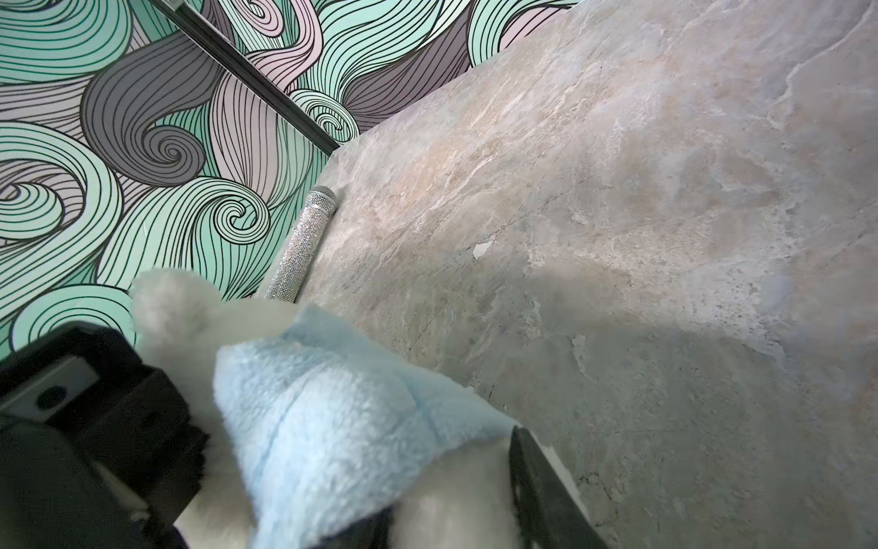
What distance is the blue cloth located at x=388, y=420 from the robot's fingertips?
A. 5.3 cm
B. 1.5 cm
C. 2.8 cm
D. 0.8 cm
C.
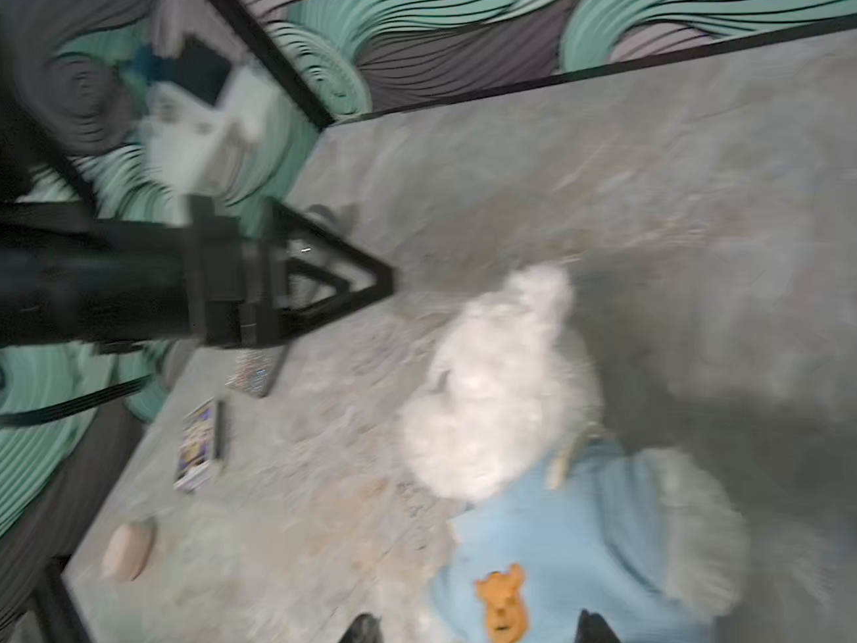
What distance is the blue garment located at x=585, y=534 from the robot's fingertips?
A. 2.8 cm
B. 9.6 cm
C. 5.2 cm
B.
